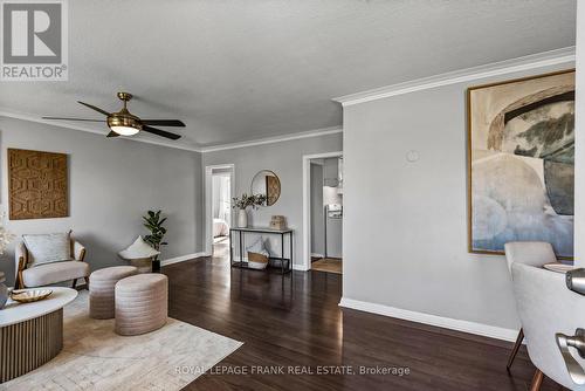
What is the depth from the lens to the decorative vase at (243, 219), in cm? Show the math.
Edges: (242, 208), (242, 228)
True size across the view ≈ 40.0 cm
Size in the image = 228 - 208 = 20 px
Focal length ≈ 270 px
Distance from the camera = focal length · true size / size in the image = 270 · 40.0 / 20 = 540.0 cm
